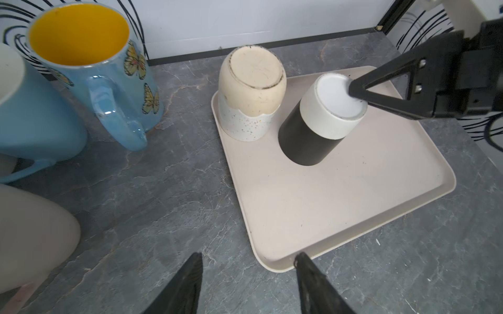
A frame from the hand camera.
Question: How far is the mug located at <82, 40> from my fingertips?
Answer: approx. 10.3 inches

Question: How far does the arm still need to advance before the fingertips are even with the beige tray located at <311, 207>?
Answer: approx. 5.5 inches

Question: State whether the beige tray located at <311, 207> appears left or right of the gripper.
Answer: right

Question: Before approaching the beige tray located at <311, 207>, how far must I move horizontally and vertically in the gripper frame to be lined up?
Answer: right 3.7 inches / down 3.4 inches

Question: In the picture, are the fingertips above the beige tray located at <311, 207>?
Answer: no

